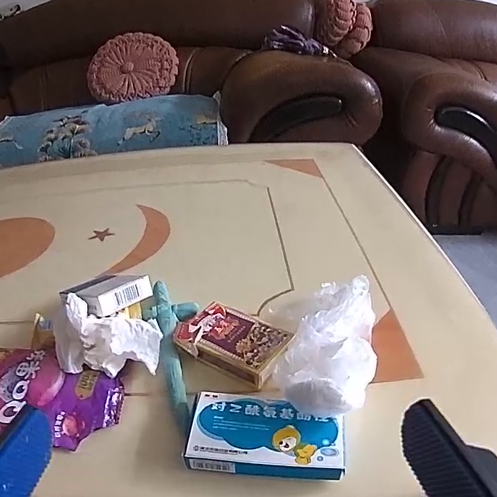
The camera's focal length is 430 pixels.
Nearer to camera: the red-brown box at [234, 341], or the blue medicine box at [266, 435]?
the blue medicine box
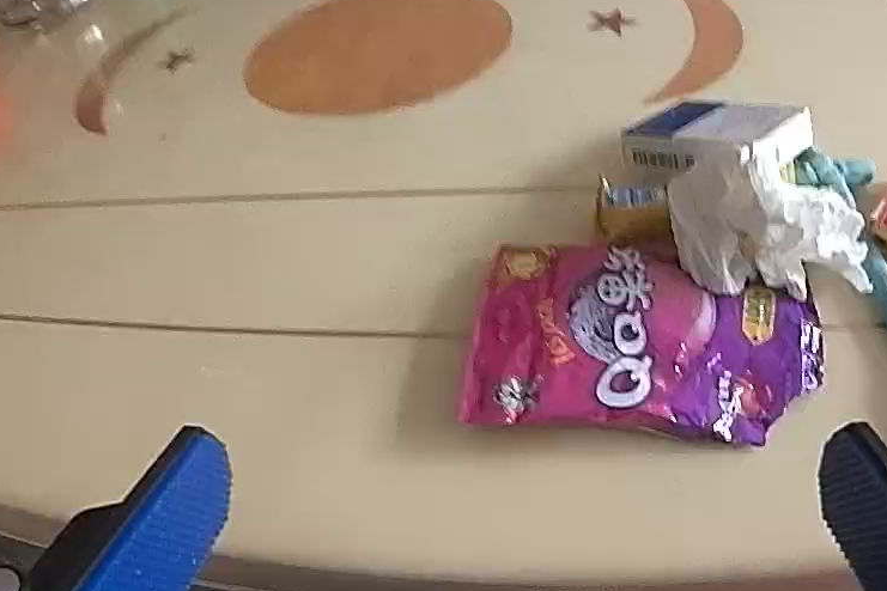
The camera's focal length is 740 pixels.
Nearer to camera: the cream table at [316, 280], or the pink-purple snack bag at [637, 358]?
the pink-purple snack bag
